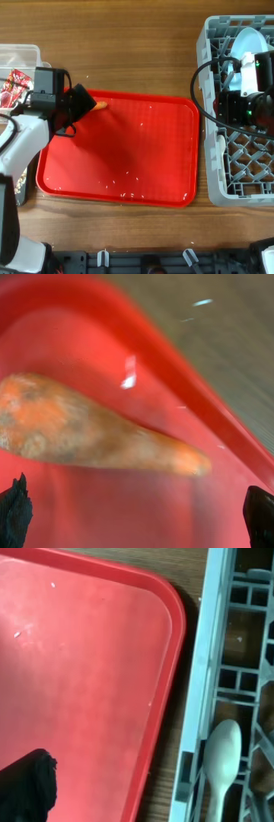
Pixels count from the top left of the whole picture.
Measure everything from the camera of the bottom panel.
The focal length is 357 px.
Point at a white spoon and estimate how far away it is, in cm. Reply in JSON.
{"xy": [222, 762], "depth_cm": 26.9}
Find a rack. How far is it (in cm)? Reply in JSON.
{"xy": [206, 605], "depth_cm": 21.6}
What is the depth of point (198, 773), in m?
0.277
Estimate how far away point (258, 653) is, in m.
0.307
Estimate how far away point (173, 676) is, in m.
0.311
